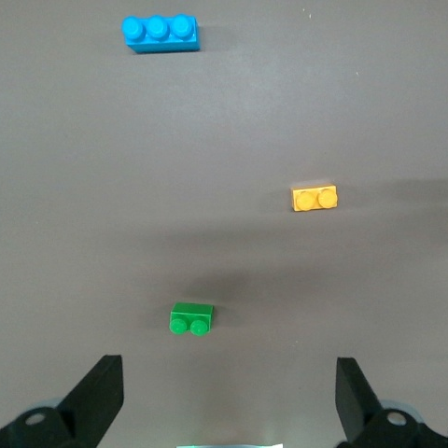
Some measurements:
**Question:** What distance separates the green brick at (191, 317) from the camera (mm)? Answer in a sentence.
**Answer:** The depth of the green brick at (191, 317) is 568 millimeters.

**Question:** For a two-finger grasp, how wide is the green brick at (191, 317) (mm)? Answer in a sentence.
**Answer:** The real-world width of the green brick at (191, 317) is close to 66 millimeters.

